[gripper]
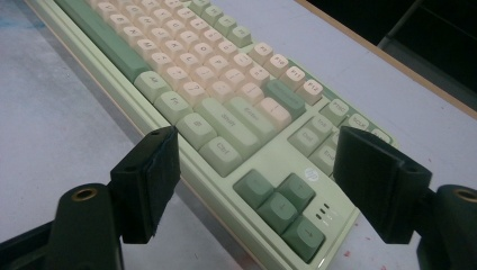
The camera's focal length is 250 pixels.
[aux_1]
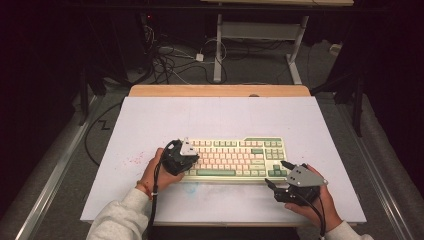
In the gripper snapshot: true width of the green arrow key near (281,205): 17 mm
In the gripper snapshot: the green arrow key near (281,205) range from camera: 136 mm
